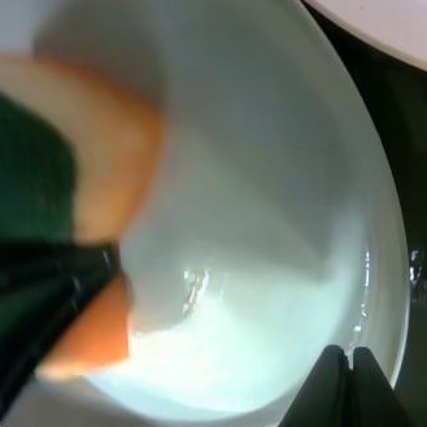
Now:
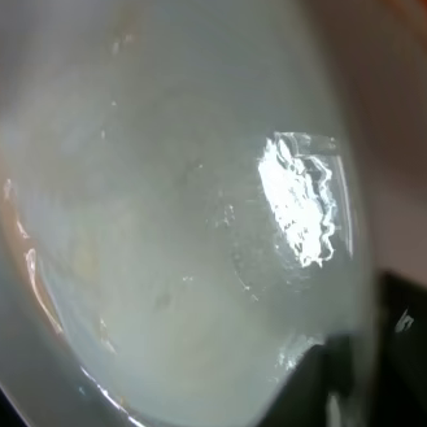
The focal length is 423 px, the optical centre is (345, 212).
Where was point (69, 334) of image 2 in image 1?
out of view
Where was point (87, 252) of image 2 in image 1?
out of view
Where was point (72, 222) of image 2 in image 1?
out of view
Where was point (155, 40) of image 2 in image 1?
out of view
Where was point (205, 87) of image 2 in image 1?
out of view
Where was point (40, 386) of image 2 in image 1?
out of view
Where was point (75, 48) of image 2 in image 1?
out of view
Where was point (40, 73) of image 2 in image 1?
out of view
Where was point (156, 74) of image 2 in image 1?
out of view
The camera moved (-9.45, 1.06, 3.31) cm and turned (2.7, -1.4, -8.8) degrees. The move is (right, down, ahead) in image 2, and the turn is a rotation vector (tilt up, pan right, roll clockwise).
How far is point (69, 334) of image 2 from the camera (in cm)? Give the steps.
Same point in image 1: out of view, so can't triangulate
Depth ≈ 14.9 cm
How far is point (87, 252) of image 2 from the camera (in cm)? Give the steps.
Same point in image 1: out of view, so can't triangulate
Depth ≈ 13.5 cm
